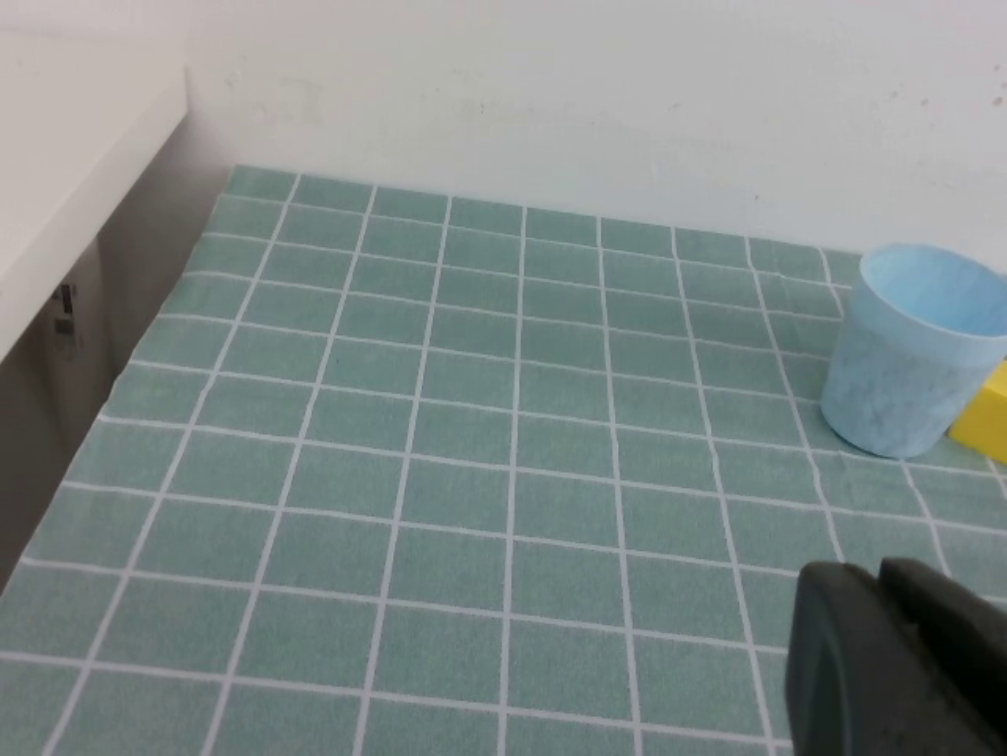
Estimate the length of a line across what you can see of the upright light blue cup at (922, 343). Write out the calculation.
Actual size ≈ 10.9 cm
Endpoints: (889, 455), (949, 253)
Apparent size = √((949 - 889)² + (455 - 253)²) = 211 px
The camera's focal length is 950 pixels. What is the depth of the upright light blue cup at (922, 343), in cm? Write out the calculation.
Distance = focal length × actual size / apparent size = 950 × 10.9 / 211 = 49.1 cm
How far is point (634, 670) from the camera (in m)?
0.37
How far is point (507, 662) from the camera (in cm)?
36.8
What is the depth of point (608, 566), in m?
0.41
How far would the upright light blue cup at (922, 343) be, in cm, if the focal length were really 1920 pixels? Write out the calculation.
Distance = focal length × actual size / apparent size = 1920 × 10.9 / 211 = 99.2 cm
